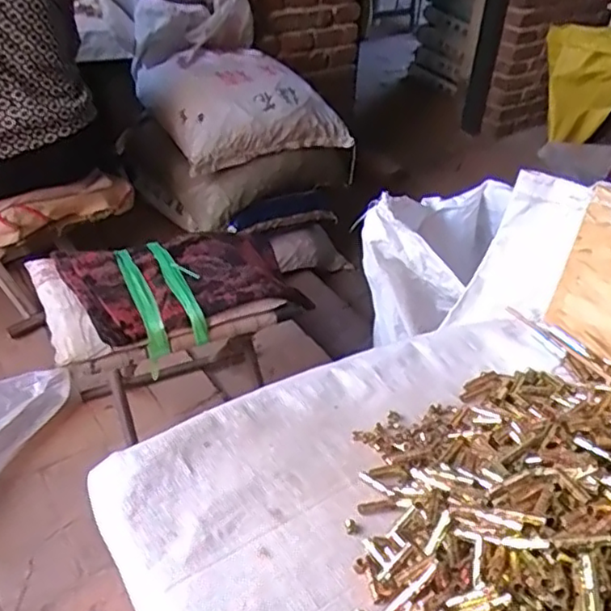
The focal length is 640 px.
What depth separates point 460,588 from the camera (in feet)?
1.611

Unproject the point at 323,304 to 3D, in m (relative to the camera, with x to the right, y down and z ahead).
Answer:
(0.056, -0.004, 1.966)

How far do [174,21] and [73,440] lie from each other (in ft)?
4.543

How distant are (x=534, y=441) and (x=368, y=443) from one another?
0.533 feet

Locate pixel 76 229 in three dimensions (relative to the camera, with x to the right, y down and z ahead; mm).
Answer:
(-537, -179, 1499)

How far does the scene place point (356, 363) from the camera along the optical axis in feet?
2.471

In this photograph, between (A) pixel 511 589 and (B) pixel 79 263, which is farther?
(B) pixel 79 263

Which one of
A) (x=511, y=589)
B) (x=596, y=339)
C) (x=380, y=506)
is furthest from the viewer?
(x=596, y=339)

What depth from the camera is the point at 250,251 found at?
1.203m

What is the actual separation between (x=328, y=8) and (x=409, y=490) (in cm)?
212.3

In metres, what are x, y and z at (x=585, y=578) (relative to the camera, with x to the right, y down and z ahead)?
(0.200, 0.195, 0.457)

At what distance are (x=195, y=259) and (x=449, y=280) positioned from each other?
435mm

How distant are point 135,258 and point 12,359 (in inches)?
18.86

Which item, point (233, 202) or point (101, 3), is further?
point (101, 3)

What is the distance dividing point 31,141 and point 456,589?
121.9 centimetres

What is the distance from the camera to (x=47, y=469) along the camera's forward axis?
3.692ft

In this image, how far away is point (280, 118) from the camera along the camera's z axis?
1697mm

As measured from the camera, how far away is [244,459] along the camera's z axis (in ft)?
2.076

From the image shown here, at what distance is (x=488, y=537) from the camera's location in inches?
20.34

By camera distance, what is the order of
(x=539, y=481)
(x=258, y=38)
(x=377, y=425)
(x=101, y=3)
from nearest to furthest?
(x=539, y=481) < (x=377, y=425) < (x=258, y=38) < (x=101, y=3)

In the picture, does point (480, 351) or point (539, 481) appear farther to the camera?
point (480, 351)

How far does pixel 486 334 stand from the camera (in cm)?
82.0

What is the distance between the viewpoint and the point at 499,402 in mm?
689
